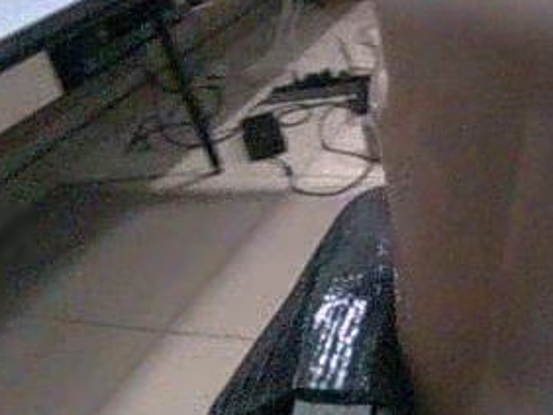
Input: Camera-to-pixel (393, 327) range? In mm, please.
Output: The depth is 64 mm.
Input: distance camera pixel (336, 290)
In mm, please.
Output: That's 67 mm.
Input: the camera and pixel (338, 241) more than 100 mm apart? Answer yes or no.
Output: no
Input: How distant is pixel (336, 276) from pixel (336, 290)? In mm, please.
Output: Around 2 mm, point to point.
